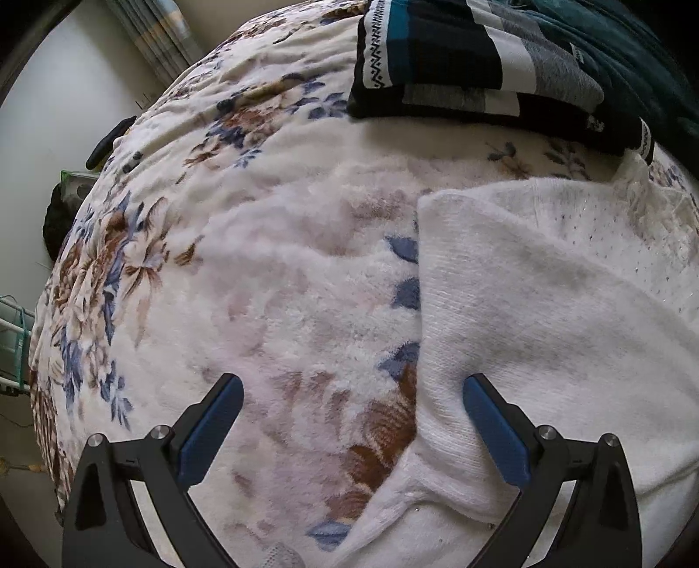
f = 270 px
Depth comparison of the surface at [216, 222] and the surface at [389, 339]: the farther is the surface at [216, 222].
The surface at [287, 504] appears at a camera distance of 0.110 m.
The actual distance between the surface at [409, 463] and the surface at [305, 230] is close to 0.145 m.
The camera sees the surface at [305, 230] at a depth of 0.164 m.
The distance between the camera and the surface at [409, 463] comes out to 0.108 m.
